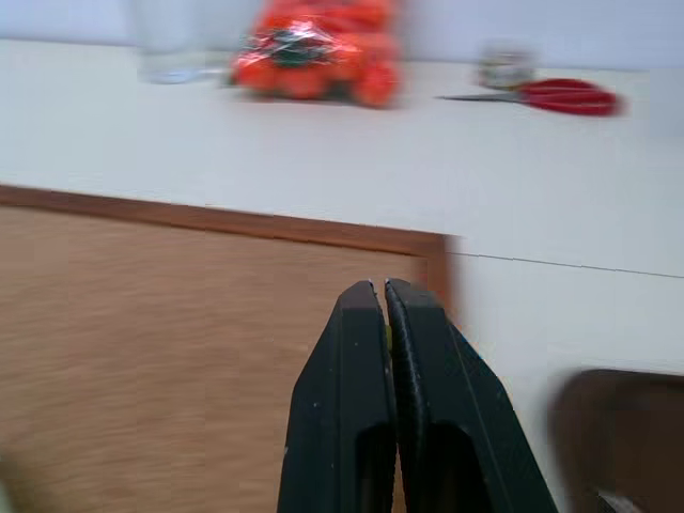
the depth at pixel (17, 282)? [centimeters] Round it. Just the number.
18
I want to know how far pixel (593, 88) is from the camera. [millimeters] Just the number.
435
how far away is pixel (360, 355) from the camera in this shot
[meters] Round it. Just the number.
0.07
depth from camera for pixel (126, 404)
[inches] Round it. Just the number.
5
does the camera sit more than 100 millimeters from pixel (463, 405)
No
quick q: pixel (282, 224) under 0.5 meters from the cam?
Yes
